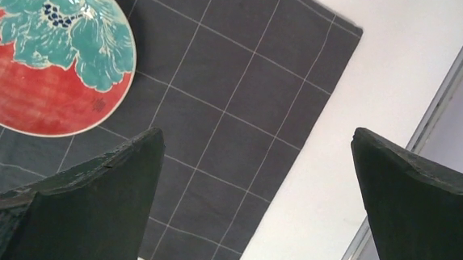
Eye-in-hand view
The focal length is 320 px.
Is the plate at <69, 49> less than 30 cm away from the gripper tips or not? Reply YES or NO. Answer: NO.
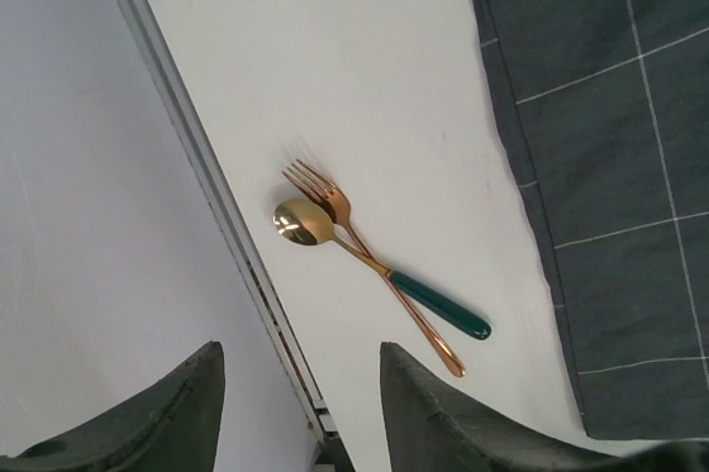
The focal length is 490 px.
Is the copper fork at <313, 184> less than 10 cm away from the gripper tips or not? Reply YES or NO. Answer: NO.
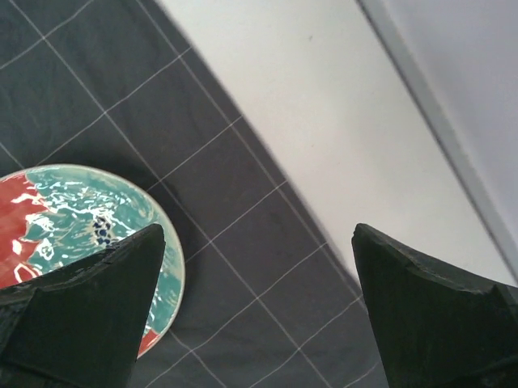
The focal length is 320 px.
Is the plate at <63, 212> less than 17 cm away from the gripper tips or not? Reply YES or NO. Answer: NO.
